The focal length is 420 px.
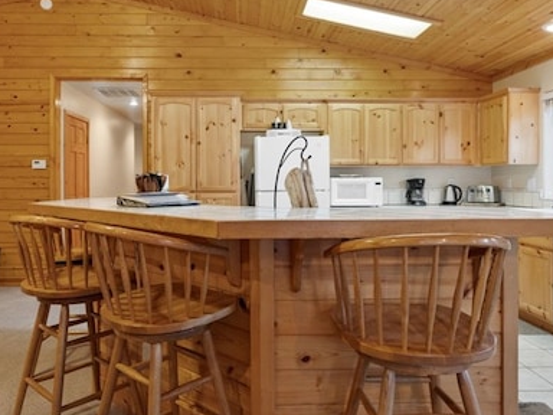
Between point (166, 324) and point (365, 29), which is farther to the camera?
point (365, 29)

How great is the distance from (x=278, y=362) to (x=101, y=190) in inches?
240

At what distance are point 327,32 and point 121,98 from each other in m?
3.62

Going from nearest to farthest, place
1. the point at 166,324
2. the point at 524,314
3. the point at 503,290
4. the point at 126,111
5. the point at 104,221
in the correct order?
the point at 166,324
the point at 503,290
the point at 104,221
the point at 524,314
the point at 126,111

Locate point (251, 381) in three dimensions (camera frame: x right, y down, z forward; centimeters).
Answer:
(-9, 59, 145)

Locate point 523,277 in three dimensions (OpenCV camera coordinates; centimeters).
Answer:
(204, 58, 368)

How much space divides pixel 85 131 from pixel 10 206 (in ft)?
5.75

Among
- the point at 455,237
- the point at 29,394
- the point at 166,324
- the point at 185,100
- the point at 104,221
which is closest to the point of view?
the point at 455,237

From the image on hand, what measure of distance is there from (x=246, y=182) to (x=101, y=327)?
2.69 meters

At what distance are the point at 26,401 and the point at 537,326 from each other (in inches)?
147

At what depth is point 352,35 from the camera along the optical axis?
4554 mm

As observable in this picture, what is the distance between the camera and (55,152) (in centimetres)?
468

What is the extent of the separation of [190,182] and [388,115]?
2.26m

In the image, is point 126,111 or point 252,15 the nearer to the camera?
point 252,15

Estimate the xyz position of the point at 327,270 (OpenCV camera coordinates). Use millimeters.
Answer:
(174, 219, 1502)

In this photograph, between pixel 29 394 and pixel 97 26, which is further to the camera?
pixel 97 26

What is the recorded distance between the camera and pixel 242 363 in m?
1.52

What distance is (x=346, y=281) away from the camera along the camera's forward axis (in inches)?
55.5

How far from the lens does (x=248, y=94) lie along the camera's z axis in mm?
4811

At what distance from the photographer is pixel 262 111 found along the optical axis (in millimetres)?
4656

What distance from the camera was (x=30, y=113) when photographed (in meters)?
4.63

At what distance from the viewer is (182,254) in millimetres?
1697

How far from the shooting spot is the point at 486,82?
5046mm
